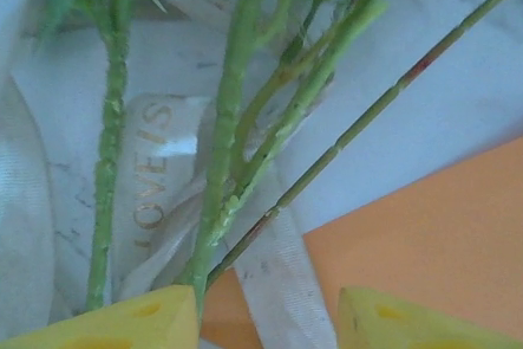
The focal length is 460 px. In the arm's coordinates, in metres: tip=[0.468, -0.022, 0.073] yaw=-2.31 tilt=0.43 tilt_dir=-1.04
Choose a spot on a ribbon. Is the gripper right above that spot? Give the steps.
Ribbon: pixel (12, 206)
Where the gripper would land: (246, 239)
Gap right in the image: about -0.072 m
Gap up in the image: about 0.013 m
Image right, in the arm's axes = (cos(yaw), sin(yaw)) = (cos(-2.31), sin(-2.31)) = (-0.674, -0.739)
Image up, in the arm's axes = (-sin(yaw), cos(yaw)) = (0.739, -0.674)
Move = gap right * image right + gap up * image up = -0.072 * (-0.674, -0.739) + 0.013 * (0.739, -0.674) = (0.058, 0.044) m
Goal = tip + move = (0.468, -0.022) + (0.058, 0.044) = (0.526, 0.022) m
Distance to move = sqrt(0.058^2 + 0.044^2) = 0.073 m
Lined up (within 0.02 m)? 0.073 >= 0.02, so no
